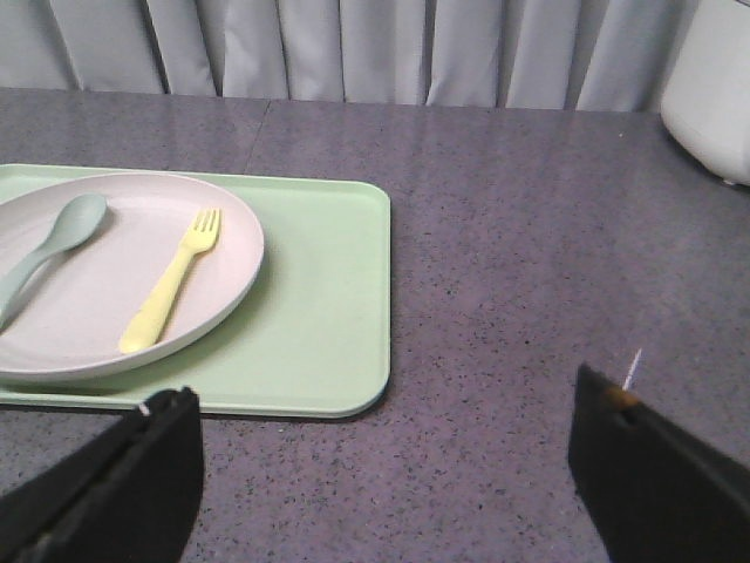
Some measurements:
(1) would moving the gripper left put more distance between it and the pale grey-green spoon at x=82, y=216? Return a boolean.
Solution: false
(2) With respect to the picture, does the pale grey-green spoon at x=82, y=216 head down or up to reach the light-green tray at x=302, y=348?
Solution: down
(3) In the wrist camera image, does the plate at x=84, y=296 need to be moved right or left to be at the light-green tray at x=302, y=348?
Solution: right
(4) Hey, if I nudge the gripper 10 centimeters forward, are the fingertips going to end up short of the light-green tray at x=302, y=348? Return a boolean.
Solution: true
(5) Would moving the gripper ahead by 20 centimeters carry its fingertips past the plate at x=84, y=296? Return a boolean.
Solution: false
